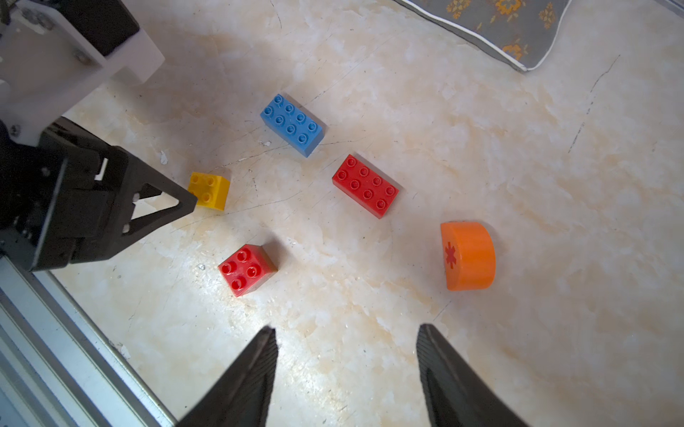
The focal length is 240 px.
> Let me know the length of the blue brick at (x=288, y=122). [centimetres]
about 6.6 centimetres
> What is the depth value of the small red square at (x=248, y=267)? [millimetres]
about 211 millimetres
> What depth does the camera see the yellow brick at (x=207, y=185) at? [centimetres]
about 24.9 centimetres
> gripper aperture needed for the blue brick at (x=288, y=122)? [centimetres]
about 3.4 centimetres
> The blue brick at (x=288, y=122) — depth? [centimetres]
about 26.1 centimetres
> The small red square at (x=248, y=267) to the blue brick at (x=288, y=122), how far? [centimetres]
about 14.8 centimetres
